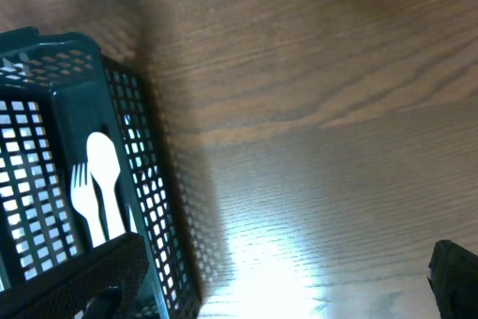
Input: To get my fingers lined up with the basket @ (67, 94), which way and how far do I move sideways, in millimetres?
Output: About 225 millimetres to the left.
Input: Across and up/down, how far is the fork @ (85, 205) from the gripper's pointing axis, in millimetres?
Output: Go 206 millimetres to the left and 109 millimetres down.
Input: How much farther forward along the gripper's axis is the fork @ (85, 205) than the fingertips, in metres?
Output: Around 0.184 metres forward.
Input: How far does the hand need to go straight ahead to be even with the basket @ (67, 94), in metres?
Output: 0.230 metres along the approach axis.
